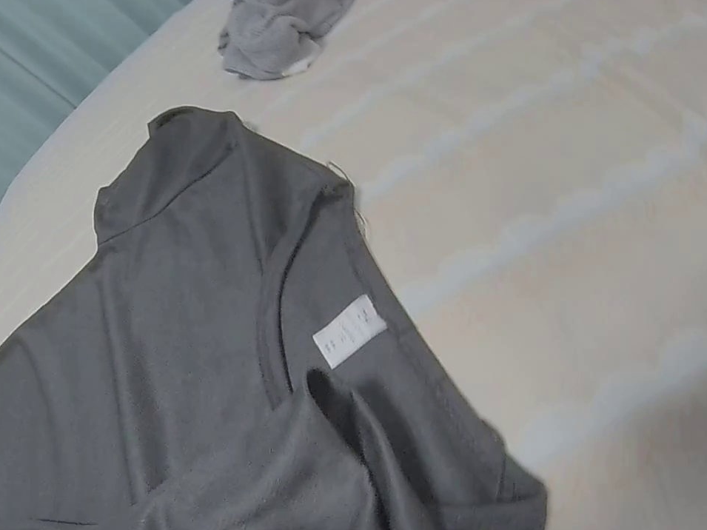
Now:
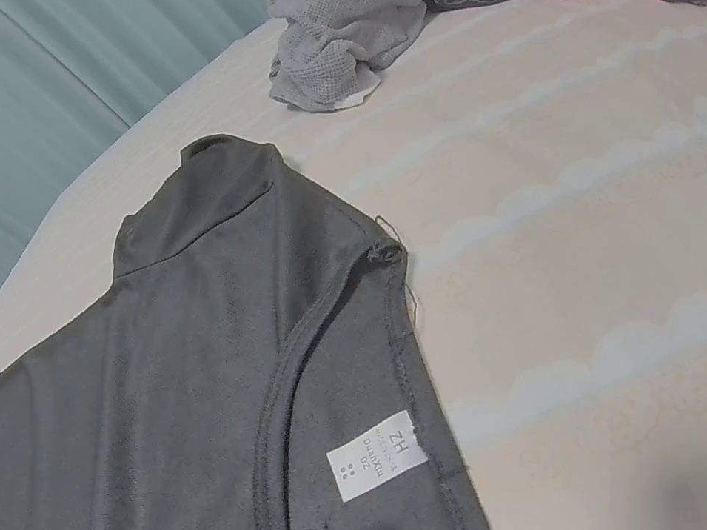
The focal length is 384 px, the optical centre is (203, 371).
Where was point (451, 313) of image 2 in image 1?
[390, 225]
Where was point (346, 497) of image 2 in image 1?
[332, 364]
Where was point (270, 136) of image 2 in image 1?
[228, 104]
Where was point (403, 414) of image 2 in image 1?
[364, 297]
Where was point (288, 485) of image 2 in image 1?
[287, 366]
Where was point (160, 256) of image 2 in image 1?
[140, 218]
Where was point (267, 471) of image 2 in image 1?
[269, 359]
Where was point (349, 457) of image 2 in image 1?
[330, 335]
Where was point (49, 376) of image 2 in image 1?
[49, 341]
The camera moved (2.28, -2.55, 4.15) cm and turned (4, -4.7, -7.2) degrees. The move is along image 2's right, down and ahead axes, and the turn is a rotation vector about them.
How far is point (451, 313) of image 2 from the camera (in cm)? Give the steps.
Same point in image 1: (390, 225)
Lens distortion: too large to triangulate
Estimated depth ≈ 12.6 cm
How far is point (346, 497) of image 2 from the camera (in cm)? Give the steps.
Same point in image 1: (332, 364)
Lens distortion: too large to triangulate
Estimated depth ≈ 12.0 cm
